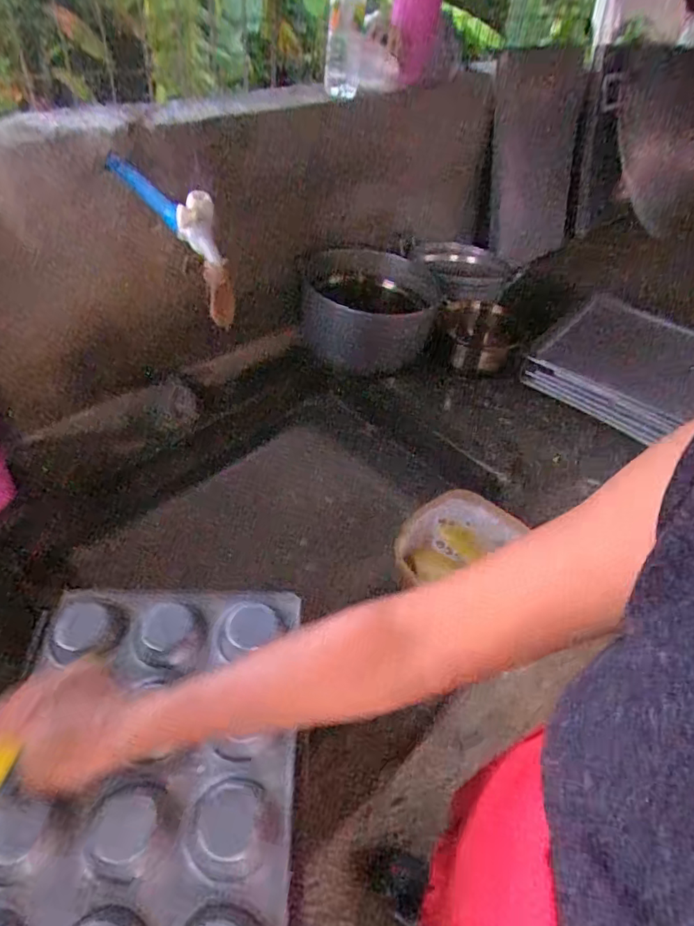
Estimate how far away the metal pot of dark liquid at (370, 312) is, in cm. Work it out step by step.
Opposite edges: (300, 301), (440, 301)
Physical size: about 26.5 cm
Size in pixels = 440 - 300 = 140 px
Focal length: about 540 px
Depth = focal length * physical size / size in pixels = 540 * 26.5 / 140 = 102.2 cm
